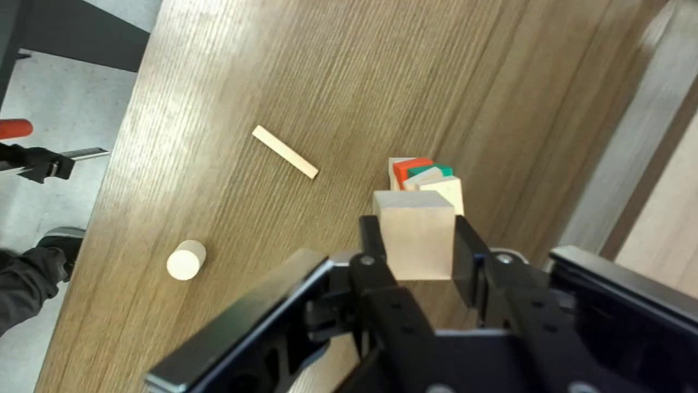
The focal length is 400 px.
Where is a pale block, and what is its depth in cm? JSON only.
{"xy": [415, 213], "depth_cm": 16.1}
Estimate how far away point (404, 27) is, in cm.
37.1
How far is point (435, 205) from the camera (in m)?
0.163
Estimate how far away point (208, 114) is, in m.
0.368
